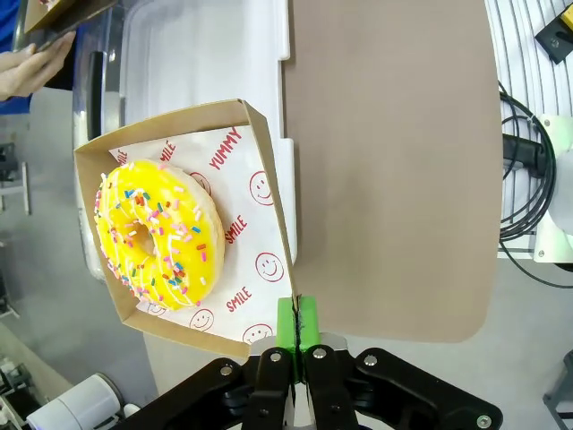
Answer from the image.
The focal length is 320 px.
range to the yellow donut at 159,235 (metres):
0.157
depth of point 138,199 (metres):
0.162
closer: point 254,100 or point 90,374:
point 254,100
